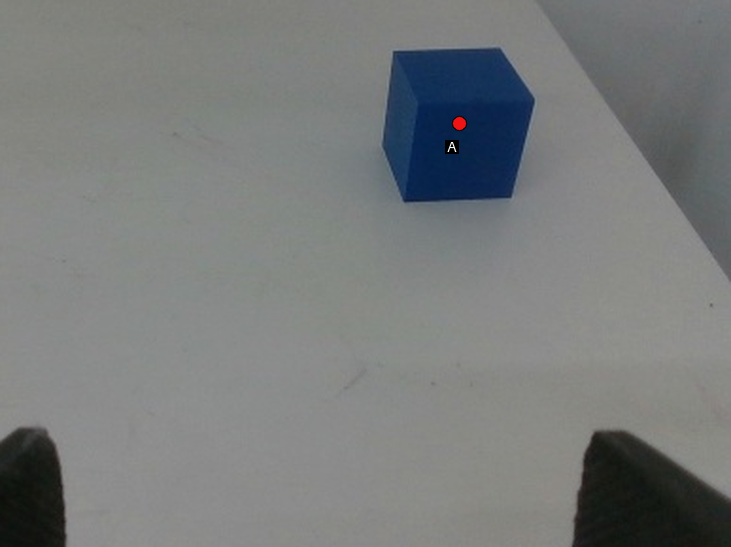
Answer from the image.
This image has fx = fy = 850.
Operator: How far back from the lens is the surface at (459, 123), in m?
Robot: 0.359 meters.
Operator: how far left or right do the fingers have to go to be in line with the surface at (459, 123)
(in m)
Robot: 0.069 meters to the right or so.
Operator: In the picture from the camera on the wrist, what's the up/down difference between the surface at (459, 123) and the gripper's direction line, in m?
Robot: The surface at (459, 123) is 0.003 meters up.
